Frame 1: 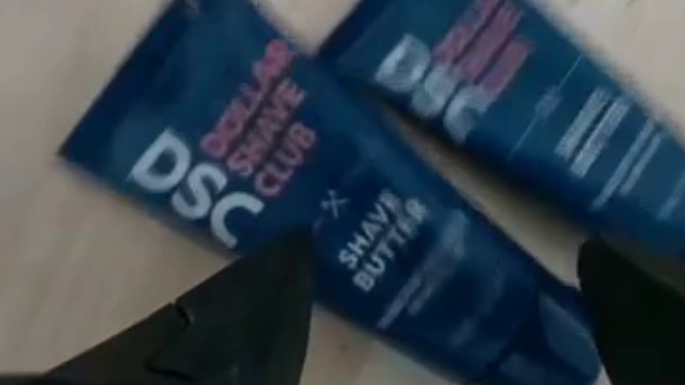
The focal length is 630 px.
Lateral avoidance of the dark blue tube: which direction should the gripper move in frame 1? right
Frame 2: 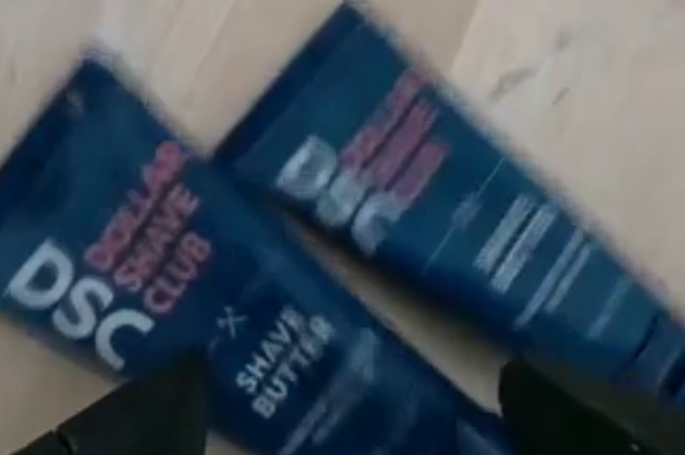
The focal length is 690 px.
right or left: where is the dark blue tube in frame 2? left
